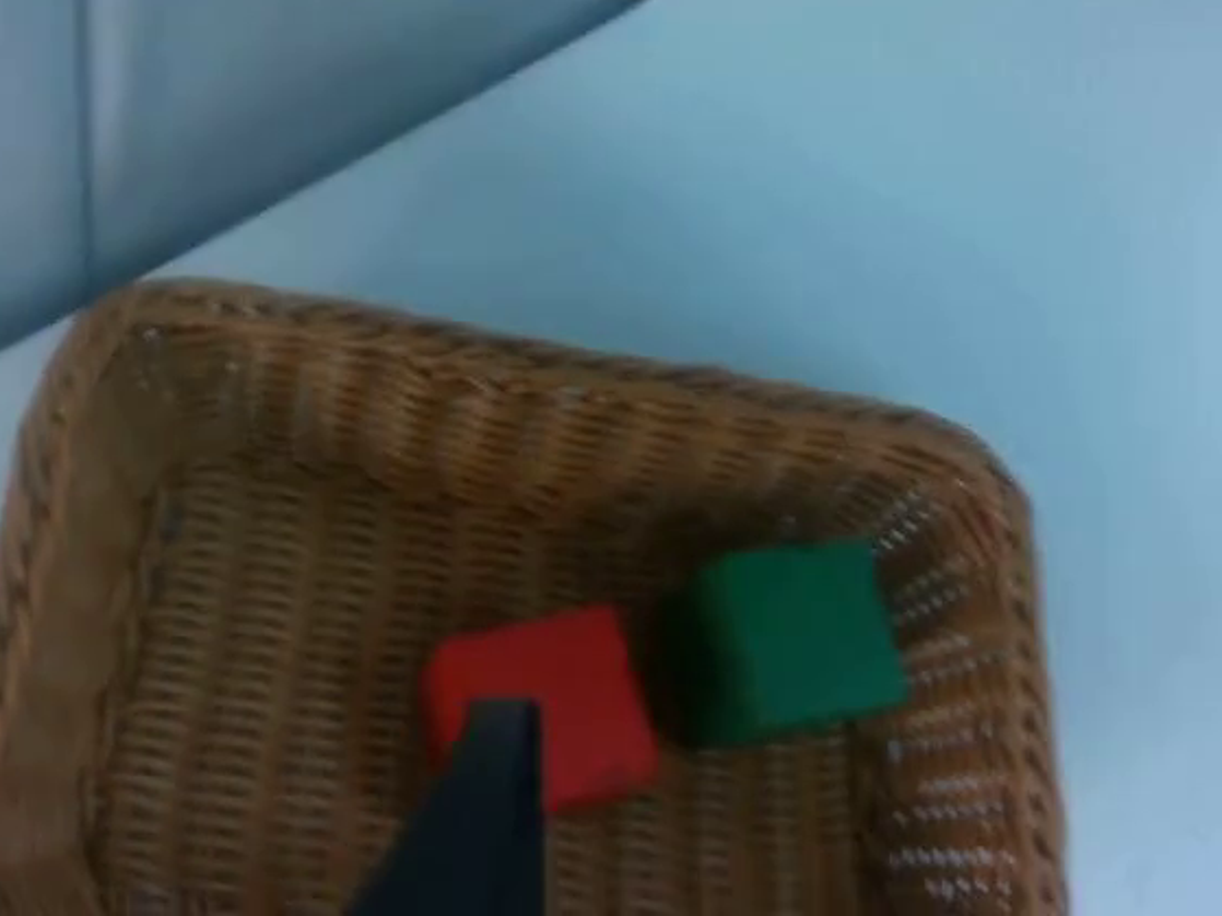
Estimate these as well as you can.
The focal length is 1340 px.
1. How far into the scene is the basket, counting from the camera?
40.5 cm
2. How far into the scene is the red cube at <562, 663>, counting from the camera?
35.4 cm
3. How far into the scene is the green cube at <777, 637>, counting from the camera?
37.5 cm
4. Before the grasp: does the green cube at <777, 637> fit within a 4 cm grip aperture?
no
